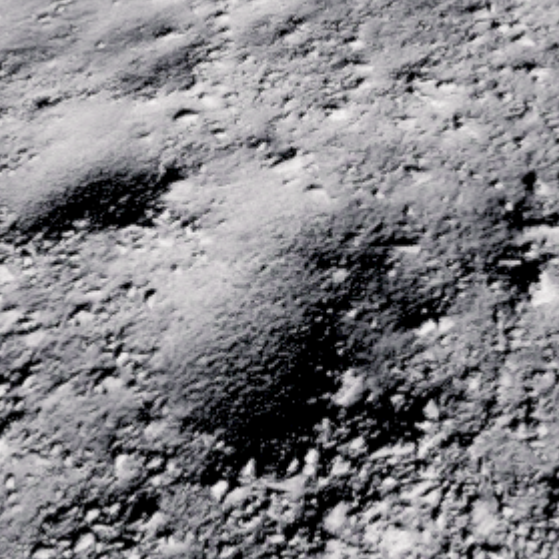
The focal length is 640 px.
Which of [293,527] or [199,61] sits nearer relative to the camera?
[293,527]

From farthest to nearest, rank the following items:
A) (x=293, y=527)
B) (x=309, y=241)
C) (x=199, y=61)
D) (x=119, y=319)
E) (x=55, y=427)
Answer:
(x=199, y=61) > (x=309, y=241) > (x=119, y=319) > (x=55, y=427) > (x=293, y=527)

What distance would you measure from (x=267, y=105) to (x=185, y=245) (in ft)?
2.83

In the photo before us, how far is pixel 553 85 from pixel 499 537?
193 centimetres

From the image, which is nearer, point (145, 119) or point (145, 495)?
point (145, 495)

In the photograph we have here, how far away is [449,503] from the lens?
1.90 meters

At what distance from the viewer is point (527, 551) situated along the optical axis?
1844 mm

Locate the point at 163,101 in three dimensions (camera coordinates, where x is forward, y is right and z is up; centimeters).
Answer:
(288, -54, 83)

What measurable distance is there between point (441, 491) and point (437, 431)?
0.16 meters

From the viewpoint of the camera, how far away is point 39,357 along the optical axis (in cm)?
211

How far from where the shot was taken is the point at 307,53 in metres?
3.10

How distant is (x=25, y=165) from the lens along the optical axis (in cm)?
262

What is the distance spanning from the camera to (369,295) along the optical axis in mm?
2291

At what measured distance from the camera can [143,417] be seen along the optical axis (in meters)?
2.02

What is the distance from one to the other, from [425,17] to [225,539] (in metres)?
2.61

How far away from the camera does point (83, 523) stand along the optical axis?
1.83 metres

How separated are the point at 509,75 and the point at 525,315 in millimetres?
1279

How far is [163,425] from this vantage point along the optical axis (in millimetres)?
2004

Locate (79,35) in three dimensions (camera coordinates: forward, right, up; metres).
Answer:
(3.21, -1.08, 1.33)

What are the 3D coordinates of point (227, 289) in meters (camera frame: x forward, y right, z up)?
(2.30, -0.19, -0.03)

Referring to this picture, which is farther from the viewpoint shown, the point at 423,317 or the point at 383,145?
the point at 383,145

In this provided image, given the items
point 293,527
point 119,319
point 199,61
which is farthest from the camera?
point 199,61

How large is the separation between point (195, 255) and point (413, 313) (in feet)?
2.45
